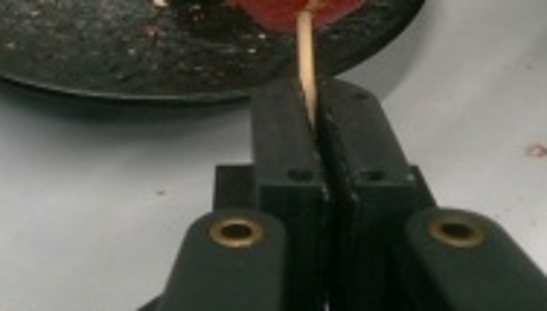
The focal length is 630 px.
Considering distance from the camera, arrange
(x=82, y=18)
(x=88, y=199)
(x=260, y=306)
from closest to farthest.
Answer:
(x=260, y=306)
(x=88, y=199)
(x=82, y=18)

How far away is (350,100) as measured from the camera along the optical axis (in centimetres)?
10.0

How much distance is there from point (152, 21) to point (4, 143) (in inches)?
2.39

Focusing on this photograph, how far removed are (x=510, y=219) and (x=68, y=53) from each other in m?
0.137

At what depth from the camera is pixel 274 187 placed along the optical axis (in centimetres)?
7.9

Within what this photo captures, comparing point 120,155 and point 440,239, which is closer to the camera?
point 440,239

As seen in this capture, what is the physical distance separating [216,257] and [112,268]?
100 mm

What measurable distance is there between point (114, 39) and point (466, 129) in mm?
116

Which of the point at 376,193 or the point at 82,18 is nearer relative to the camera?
the point at 376,193

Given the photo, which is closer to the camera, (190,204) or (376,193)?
(376,193)

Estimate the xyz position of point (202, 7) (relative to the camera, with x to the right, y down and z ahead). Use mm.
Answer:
(-25, -51, 212)

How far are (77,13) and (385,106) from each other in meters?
0.106

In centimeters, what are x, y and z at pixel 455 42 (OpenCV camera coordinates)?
(6.7, -4.2, 23.5)

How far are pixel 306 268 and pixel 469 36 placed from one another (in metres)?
0.182

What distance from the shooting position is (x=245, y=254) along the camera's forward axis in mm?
69

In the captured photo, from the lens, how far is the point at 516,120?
213 mm

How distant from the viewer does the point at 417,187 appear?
0.079 m

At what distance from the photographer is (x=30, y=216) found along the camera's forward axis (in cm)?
16.6

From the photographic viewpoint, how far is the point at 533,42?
9.46 inches

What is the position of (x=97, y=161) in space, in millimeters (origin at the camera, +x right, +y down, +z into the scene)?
(-50, 1, 179)

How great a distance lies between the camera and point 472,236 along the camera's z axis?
0.235ft

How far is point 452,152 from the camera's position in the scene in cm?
20.1

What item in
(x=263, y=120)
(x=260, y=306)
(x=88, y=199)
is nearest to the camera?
(x=260, y=306)
